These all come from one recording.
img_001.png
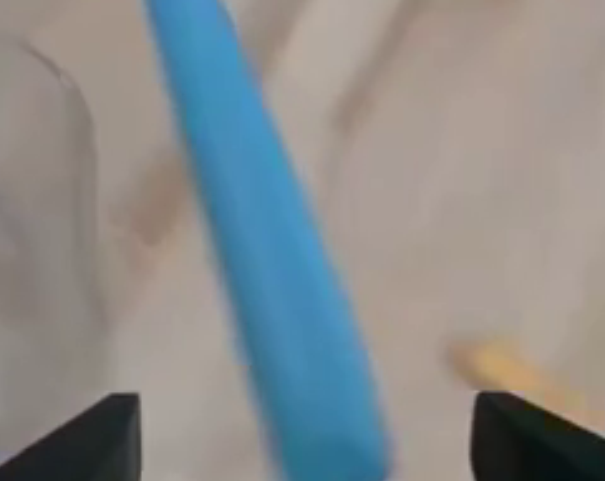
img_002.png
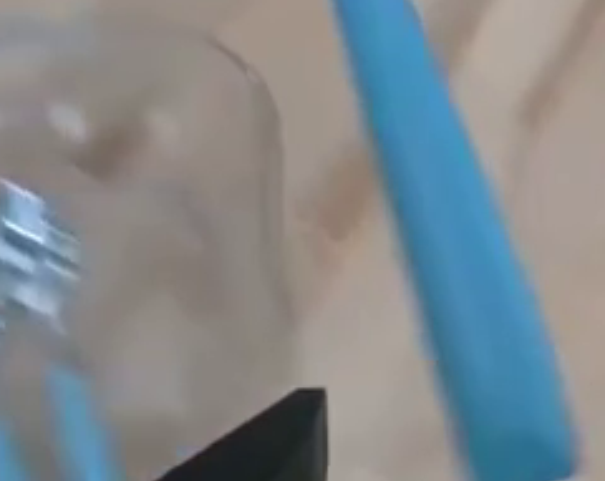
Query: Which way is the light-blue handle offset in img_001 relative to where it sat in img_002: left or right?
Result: left
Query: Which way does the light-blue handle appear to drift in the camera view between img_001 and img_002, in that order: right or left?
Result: right
